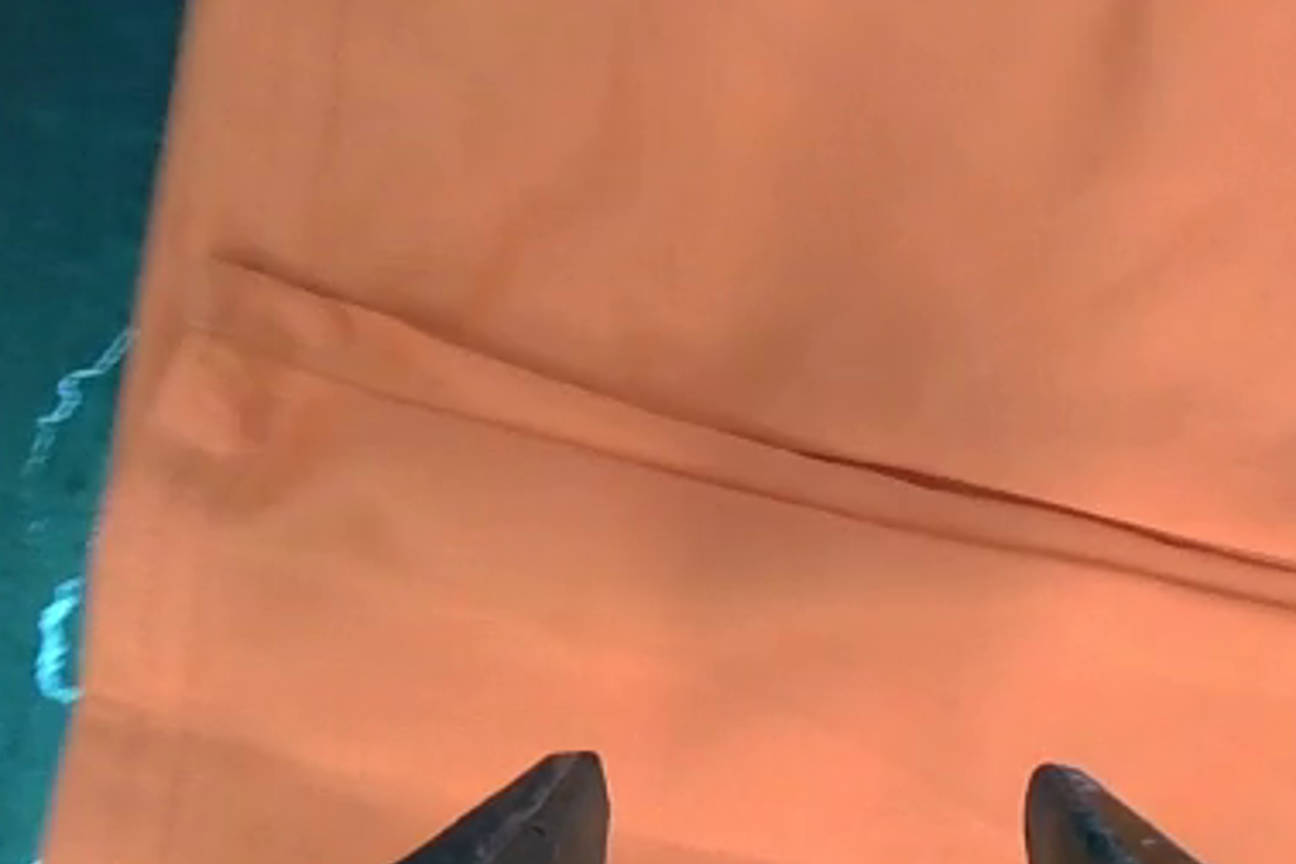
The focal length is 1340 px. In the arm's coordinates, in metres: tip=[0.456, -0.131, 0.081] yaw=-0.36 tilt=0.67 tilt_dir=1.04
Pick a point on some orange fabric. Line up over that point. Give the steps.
Orange fabric: at (838, 306)
Going straight down, the gripper lands at: (764, 667)
Gap right in the picture: about 0.011 m
Gap up in the picture: about 0.055 m
Picture right, in the arm's axes = (cos(yaw), sin(yaw)) = (cos(-0.36), sin(-0.36)) = (0.936, -0.352)
Picture up, in the arm's axes = (-sin(yaw), cos(yaw)) = (0.352, 0.936)
Move = gap right * picture right + gap up * picture up = 0.011 * (0.936, -0.352) + 0.055 * (0.352, 0.936) = (0.030, 0.048) m
Target = tip + move = (0.456, -0.131) + (0.030, 0.048) = (0.486, -0.083) m
Length of the move = sqrt(0.030^2 + 0.048^2) = 0.057 m
Lined up to begin with (within 0.02 m)? 0.057 >= 0.02, so no
